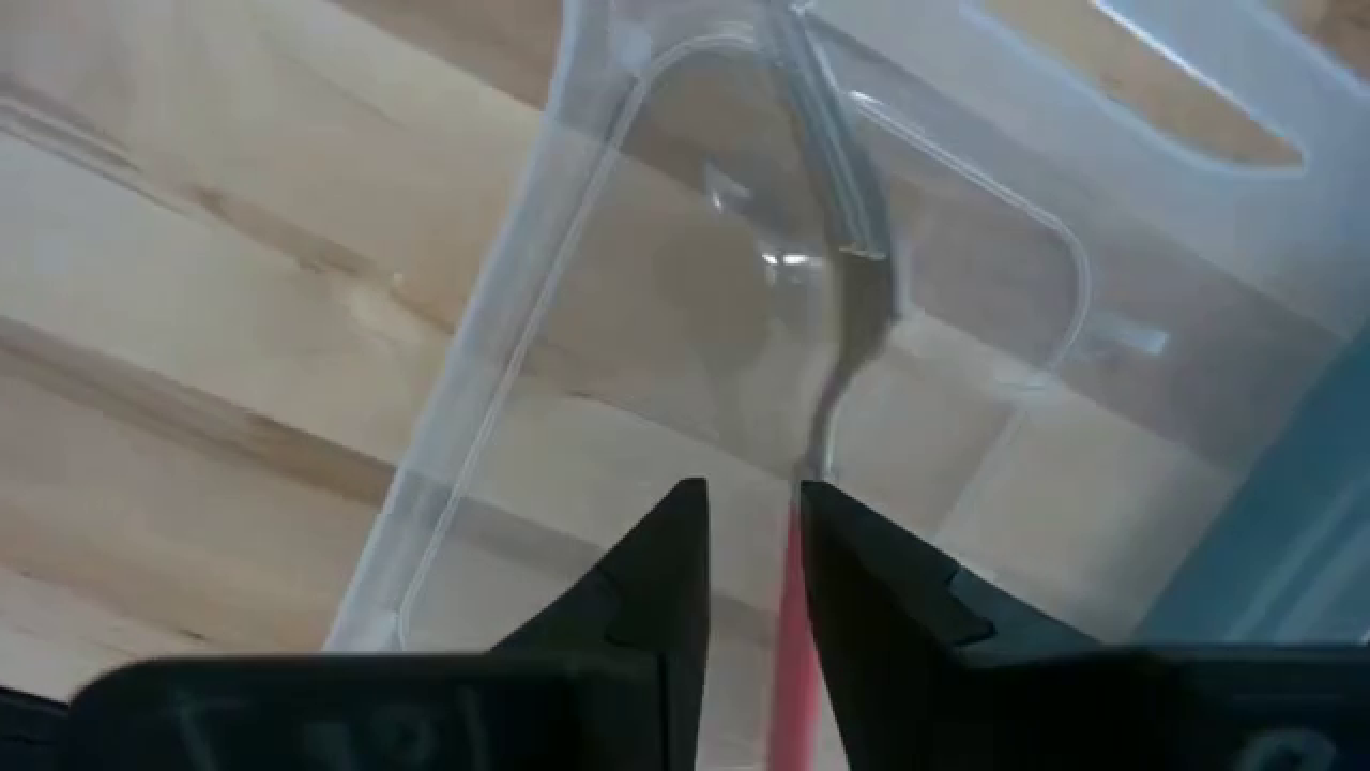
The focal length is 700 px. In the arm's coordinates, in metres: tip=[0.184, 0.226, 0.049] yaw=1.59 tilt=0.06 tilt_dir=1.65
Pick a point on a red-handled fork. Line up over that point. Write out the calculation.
Red-handled fork: pixel (825, 407)
Where the gripper would land: (727, 376)
Offset right in the image: about 0.025 m
Offset up in the image: about -0.009 m
Image right, in the arm's axes = (cos(yaw), sin(yaw)) = (cos(1.59), sin(1.59)) = (-0.019, 1.000)
Image up, in the arm's axes = (-sin(yaw), cos(yaw)) = (-1.000, -0.019)
Move = offset right * image right + offset up * image up = 0.025 * (-0.019, 1.000) + (-0.009) * (-1.000, -0.019) = (0.009, 0.025) m
New position = tip + move = (0.184, 0.226) + (0.009, 0.025) = (0.193, 0.251) m
Distance to move = sqrt(0.009^2 + 0.025^2) = 0.027 m
Lined up before moving (within 0.02 m)? 0.027 >= 0.02, so no
